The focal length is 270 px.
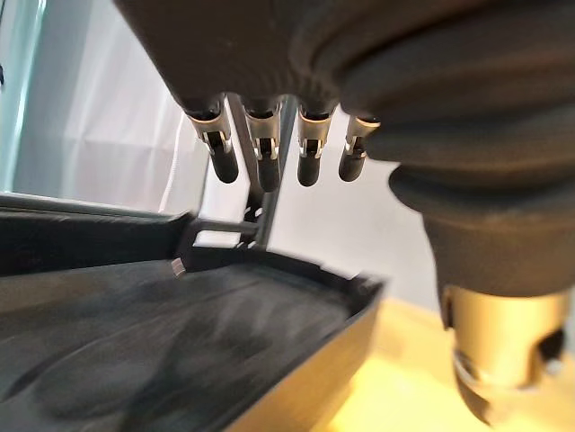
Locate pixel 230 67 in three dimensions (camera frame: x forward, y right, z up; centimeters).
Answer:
(6.8, -1.6, 4.0)

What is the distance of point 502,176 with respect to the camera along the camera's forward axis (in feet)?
0.208

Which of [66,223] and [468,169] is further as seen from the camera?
[66,223]

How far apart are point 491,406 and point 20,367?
238 mm

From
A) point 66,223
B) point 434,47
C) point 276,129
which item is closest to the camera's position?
point 434,47

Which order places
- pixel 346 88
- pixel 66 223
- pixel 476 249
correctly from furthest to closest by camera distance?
pixel 66 223
pixel 476 249
pixel 346 88

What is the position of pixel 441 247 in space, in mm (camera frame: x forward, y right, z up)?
(101, 54, -8)

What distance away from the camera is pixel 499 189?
6.8 centimetres

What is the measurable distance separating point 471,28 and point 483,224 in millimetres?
45

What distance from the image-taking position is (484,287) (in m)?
0.100

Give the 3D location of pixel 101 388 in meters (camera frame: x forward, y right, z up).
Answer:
(0.148, -0.106, -0.089)

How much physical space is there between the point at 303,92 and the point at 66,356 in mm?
197

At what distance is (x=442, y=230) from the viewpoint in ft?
0.308

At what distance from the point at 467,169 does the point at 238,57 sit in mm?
60

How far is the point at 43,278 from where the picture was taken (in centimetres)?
19.8

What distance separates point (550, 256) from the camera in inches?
3.26

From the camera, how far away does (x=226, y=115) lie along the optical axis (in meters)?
0.101

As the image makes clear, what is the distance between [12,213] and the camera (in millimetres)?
173

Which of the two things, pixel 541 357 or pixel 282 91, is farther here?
pixel 541 357

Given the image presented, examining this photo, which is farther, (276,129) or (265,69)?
(276,129)

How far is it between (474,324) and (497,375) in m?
0.029

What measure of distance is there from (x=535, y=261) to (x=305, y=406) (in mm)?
133

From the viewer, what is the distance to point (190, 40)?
0.057 m
